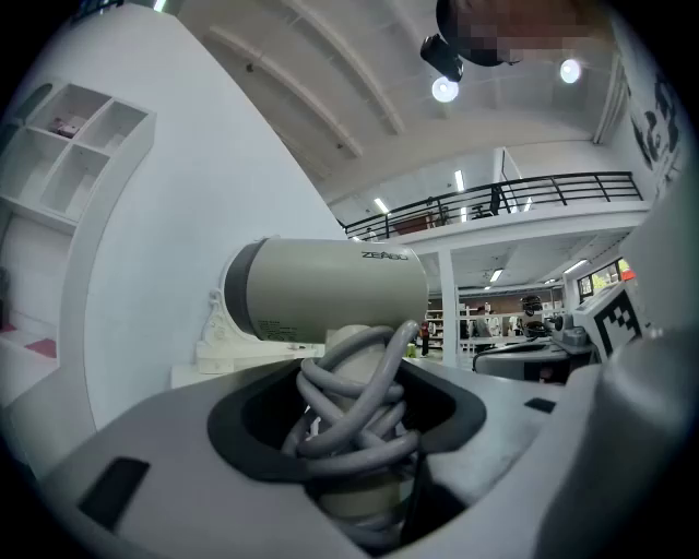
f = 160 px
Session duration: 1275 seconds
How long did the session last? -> 1275 seconds
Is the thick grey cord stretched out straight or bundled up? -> Bundled up
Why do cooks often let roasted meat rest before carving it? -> Resting helps the meat keep more of its juices when it is cut.
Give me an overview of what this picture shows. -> A light-coloured hair dryer is in front of the camera, close to the grey and black gripper. Behind it is a large, bright indoor space with white walls and shelves, and an upper level with a dark railing. Ceiling lights are on overhead.
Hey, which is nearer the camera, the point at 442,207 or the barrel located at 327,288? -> the barrel located at 327,288
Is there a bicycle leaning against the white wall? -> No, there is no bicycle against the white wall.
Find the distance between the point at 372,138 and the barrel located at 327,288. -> roughly 561.8 cm
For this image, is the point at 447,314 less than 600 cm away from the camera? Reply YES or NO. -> YES
